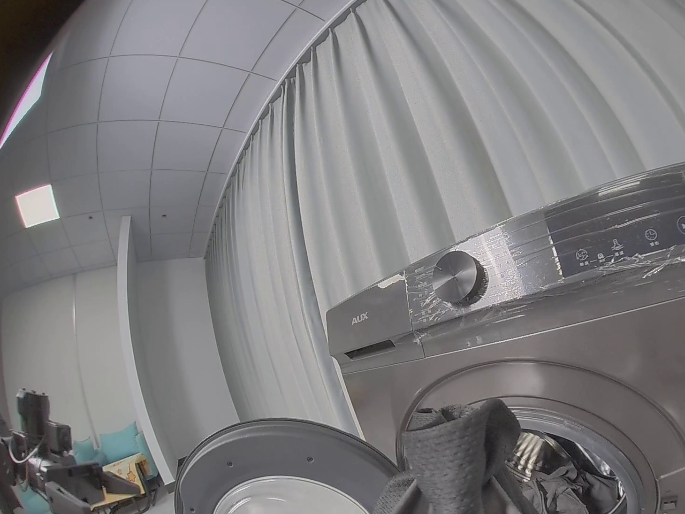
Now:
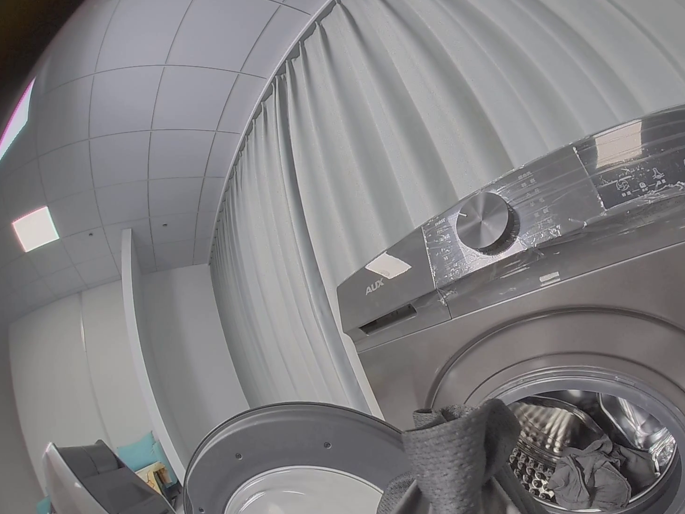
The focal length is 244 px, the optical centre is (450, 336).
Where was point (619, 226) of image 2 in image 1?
[575, 292]
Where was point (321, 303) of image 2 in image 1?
[313, 313]
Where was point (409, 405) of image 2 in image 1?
[388, 427]
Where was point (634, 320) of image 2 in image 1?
[583, 375]
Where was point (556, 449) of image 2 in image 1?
[528, 471]
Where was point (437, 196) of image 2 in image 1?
[431, 221]
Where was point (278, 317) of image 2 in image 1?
[270, 321]
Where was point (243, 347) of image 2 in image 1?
[232, 346]
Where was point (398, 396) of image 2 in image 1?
[378, 418]
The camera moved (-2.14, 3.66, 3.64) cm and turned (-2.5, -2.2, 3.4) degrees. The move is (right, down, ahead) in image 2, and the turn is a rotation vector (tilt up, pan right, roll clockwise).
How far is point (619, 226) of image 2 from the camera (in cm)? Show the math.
Same point in image 1: (575, 292)
Lens distortion: too large to triangulate
Depth by eye ≈ 17.6 cm
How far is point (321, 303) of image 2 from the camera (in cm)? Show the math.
Same point in image 1: (313, 313)
Lens distortion: too large to triangulate
Depth by eye ≈ 112.4 cm
